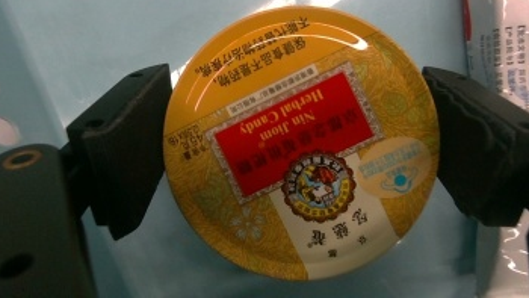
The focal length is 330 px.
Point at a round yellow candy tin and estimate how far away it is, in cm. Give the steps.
Pixel: (301, 135)
Opposite edges: (163, 142), (437, 142)
Span in pixels = 437 − 163 = 274 px
Physical span ≈ 6.5 cm
Depth = focal length × physical span / span in pixels = 330 × 6.5 / 274 = 7.8 cm
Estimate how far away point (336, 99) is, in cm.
7.5
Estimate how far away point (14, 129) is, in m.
0.093
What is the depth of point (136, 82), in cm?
8.3
